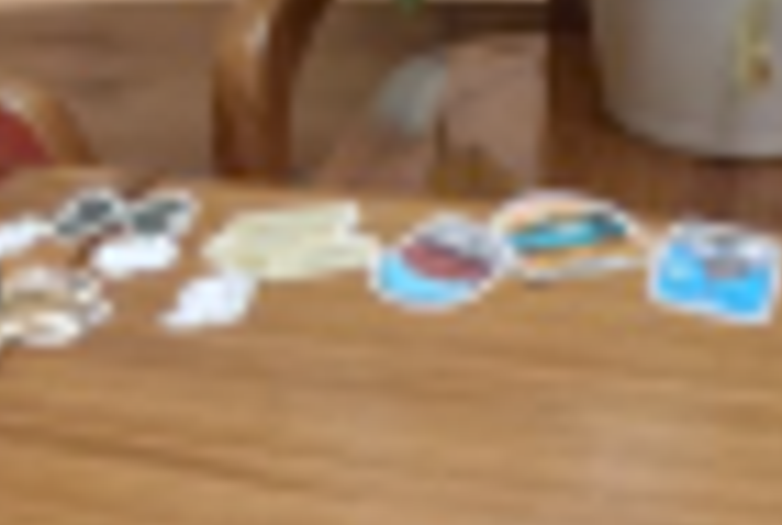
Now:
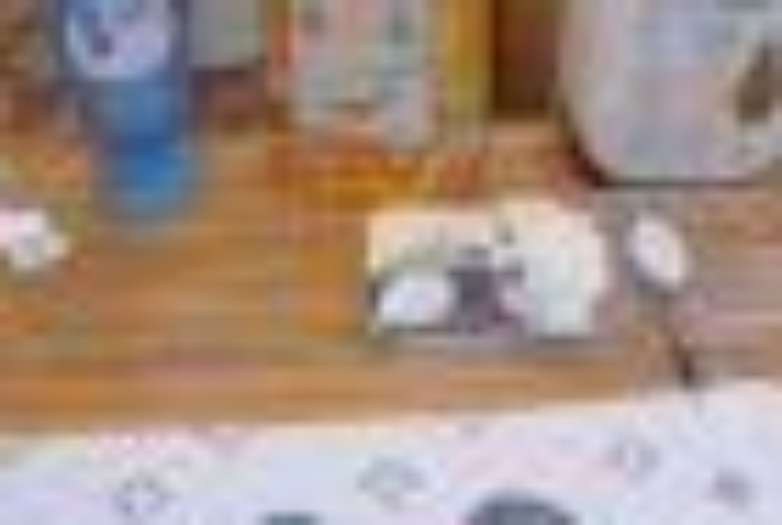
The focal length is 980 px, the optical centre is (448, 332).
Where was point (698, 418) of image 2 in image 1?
out of view
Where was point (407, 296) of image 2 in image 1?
out of view
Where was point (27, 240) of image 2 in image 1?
out of view
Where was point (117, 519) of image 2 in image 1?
out of view
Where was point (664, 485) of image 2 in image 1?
out of view
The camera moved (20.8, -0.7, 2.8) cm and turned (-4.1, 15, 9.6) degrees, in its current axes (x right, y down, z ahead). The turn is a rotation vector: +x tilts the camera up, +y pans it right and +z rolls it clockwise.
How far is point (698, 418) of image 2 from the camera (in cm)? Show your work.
Same point in image 1: out of view, so can't triangulate
Estimated depth ≈ 26.9 cm
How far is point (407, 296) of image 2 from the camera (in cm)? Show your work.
Same point in image 1: out of view, so can't triangulate
Estimated depth ≈ 29.5 cm
